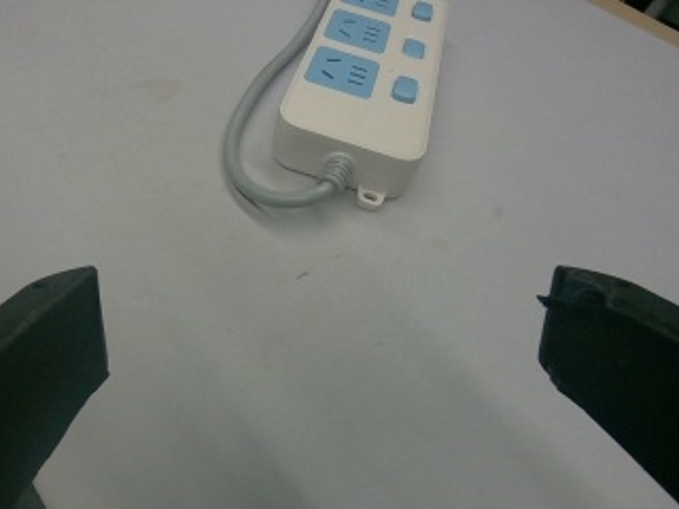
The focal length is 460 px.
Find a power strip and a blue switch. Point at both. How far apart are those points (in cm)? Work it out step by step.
Power strip: pixel (355, 111), depth ~ 21.8 cm
Blue switch: pixel (406, 90), depth ~ 22.8 cm
Gap across the image ~ 3.0 cm
Depth gap = 22.8 - 21.8 = 1.0 cm
Straight-line distance = sqrt(gap across the image**2 + depth gap**2) = sqrt(3.0**2 + 1.0**2) = 3.2 cm
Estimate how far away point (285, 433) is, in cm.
16.0
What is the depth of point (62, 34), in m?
0.266
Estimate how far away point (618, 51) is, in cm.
34.4
